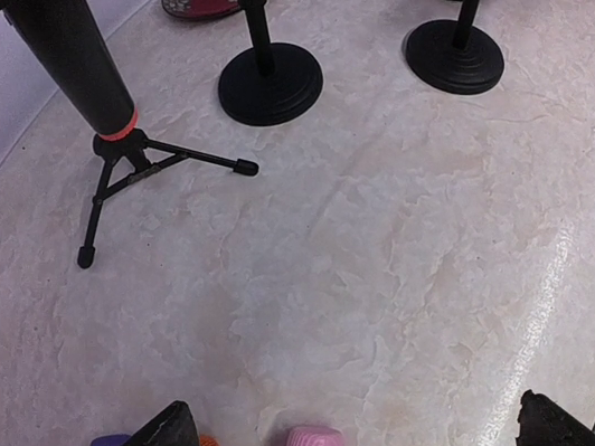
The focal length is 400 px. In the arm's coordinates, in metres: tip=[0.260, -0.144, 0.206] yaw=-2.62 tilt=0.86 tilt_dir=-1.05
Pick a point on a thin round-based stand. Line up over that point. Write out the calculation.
Thin round-based stand: at (271, 83)
Where the gripper would land: (358, 400)
Error right in the picture ≈ -0.081 m
Error up in the picture ≈ 0.287 m
Picture right, in the arm's axes = (cos(yaw), sin(yaw)) = (cos(-2.62), sin(-2.62)) = (-0.867, -0.498)
Picture up, in the arm's axes = (-sin(yaw), cos(yaw)) = (0.498, -0.867)
Move = error right × picture right + error up × picture up = -0.081 × (-0.867, -0.498) + 0.287 × (0.498, -0.867) = (0.213, -0.208) m
New position = tip + move = (0.260, -0.144) + (0.213, -0.208) = (0.473, -0.352) m
Distance to move = √(0.213² + (-0.208)²) = 0.298 m
Lined up to begin with (within 0.02 m)? 0.298 ≥ 0.02, so no
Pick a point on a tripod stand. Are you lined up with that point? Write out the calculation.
Tripod stand: at (132, 146)
Where the gripper would land: (358, 400)
Error right in the picture ≈ -0.183 m
Error up in the picture ≈ 0.188 m
Picture right, in the arm's axes = (cos(yaw), sin(yaw)) = (cos(-2.62), sin(-2.62)) = (-0.867, -0.498)
Picture up, in the arm's axes = (-sin(yaw), cos(yaw)) = (0.498, -0.867)
Move = error right × picture right + error up × picture up = -0.183 × (-0.867, -0.498) + 0.188 × (0.498, -0.867) = (0.252, -0.072) m
New position = tip + move = (0.260, -0.144) + (0.252, -0.072) = (0.512, -0.216) m
Distance to move = √(0.252² + (-0.072)²) = 0.262 m
Lined up (within 0.02 m)? 0.262 ≥ 0.02, so no
